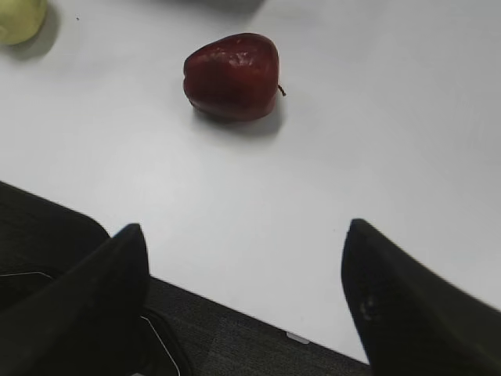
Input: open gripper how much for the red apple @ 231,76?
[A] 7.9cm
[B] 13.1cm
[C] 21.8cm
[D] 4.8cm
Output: A
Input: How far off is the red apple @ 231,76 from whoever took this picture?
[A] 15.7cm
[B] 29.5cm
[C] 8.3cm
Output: B
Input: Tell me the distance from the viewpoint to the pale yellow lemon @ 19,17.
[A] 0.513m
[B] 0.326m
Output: B
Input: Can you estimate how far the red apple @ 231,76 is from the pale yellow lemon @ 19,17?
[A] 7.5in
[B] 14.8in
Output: A
